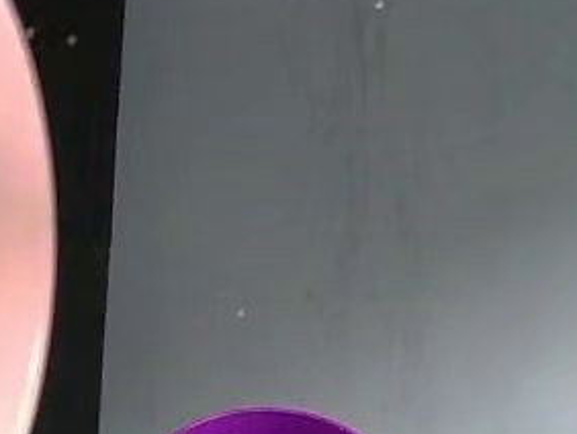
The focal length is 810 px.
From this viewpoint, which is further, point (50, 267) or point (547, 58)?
point (547, 58)

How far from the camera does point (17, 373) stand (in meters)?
0.189

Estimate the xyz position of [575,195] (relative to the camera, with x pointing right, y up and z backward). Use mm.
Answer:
(266, 20, -781)

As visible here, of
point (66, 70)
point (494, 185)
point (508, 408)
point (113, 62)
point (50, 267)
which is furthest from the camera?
point (494, 185)

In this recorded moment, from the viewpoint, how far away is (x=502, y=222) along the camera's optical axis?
2.560ft

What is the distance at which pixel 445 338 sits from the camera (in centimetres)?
75.8

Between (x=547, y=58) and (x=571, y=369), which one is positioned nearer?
(x=571, y=369)

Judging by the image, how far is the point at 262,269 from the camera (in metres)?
0.784

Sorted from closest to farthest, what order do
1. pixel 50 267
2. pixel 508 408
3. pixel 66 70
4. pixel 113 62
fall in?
pixel 50 267
pixel 66 70
pixel 113 62
pixel 508 408

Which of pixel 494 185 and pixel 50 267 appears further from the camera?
pixel 494 185

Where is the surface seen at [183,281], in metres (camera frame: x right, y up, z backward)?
(-0.104, -0.063, -0.788)

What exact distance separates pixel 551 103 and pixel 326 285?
0.280 meters

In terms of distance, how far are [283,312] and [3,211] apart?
23.09 inches

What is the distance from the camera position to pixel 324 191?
2.620ft

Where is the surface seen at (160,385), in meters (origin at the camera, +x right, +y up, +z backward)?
(-0.123, -0.162, -0.765)

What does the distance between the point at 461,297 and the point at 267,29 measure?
0.335m

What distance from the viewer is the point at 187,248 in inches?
31.31

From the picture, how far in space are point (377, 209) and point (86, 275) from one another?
0.406 meters

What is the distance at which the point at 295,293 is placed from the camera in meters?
0.777

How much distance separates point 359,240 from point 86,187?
1.285 feet

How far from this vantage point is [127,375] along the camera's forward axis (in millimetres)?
770

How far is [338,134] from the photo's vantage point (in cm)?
81.1

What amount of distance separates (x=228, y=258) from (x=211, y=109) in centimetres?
15.8
